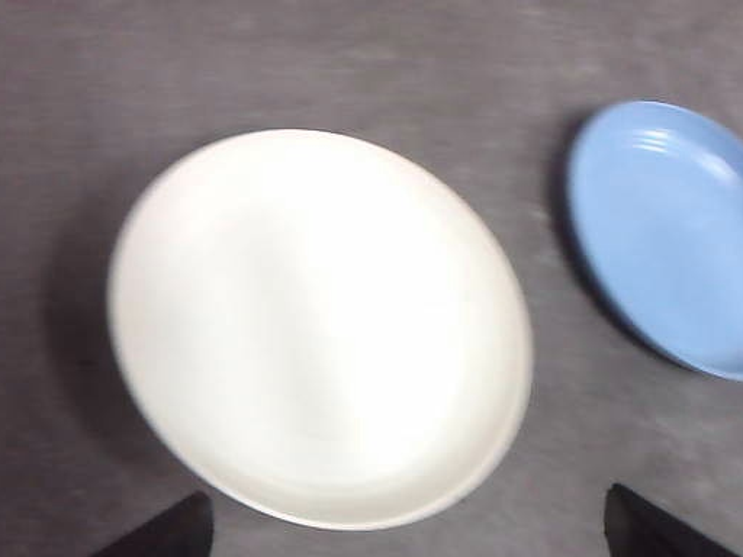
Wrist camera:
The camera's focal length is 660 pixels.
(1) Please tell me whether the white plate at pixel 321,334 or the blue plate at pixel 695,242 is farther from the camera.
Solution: the blue plate
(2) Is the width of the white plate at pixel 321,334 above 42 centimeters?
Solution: no
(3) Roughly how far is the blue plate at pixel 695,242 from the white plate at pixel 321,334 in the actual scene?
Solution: 11.1 inches
